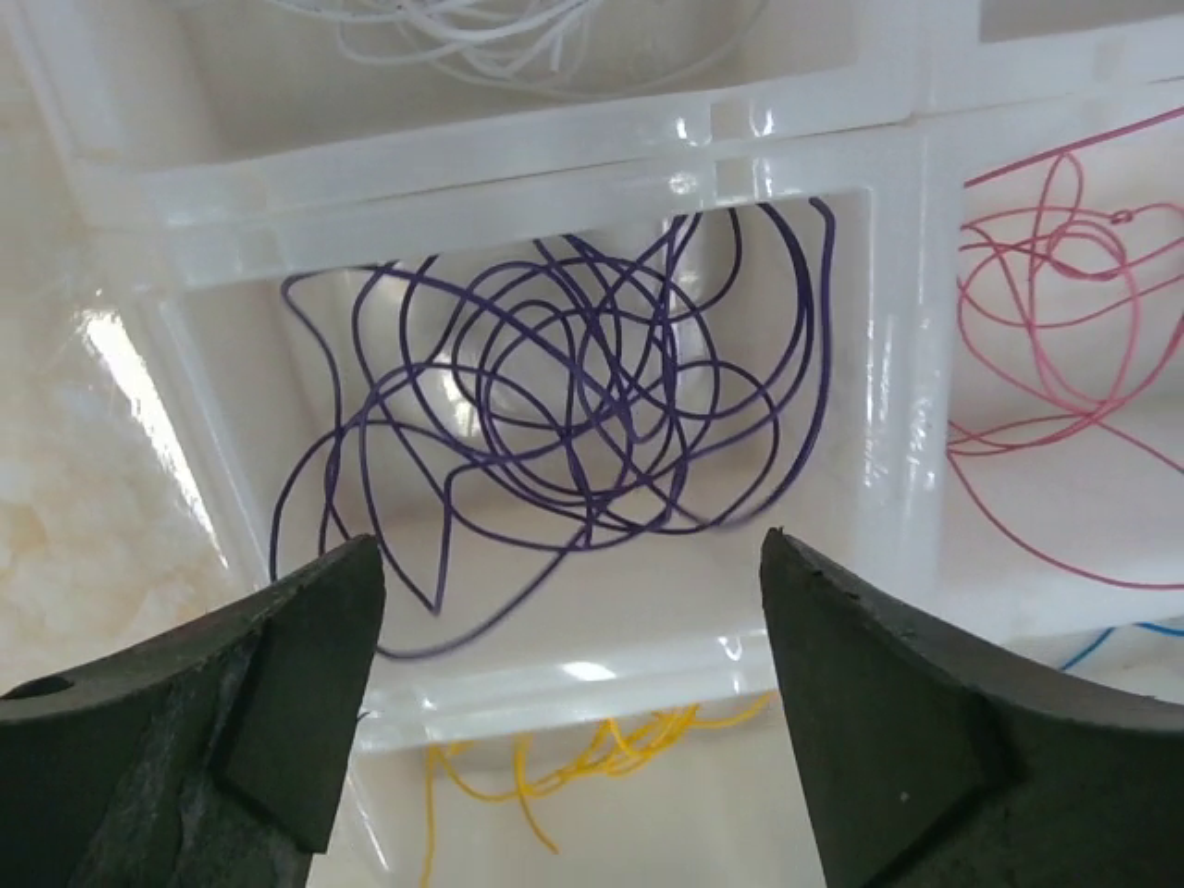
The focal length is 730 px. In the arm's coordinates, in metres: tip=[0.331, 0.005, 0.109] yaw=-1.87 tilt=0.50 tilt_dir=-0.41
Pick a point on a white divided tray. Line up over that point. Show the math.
White divided tray: pixel (198, 111)
Where the gripper would land: (561, 423)
Offset right in the image ≈ -0.095 m
Offset up in the image ≈ 0.086 m
Image right, in the arm's axes = (cos(yaw), sin(yaw)) = (cos(-1.87), sin(-1.87)) = (-0.295, -0.956)
Image up, in the arm's axes = (-sin(yaw), cos(yaw)) = (0.956, -0.295)
Move = offset right × image right + offset up × image up = -0.095 × (-0.295, -0.956) + 0.086 × (0.956, -0.295) = (0.110, 0.065) m
Target = tip + move = (0.331, 0.005) + (0.110, 0.065) = (0.441, 0.070) m
Length of the move = √(0.110² + 0.065²) = 0.128 m
Lined up before moving (within 0.02 m)? 0.128 ≥ 0.02, so no
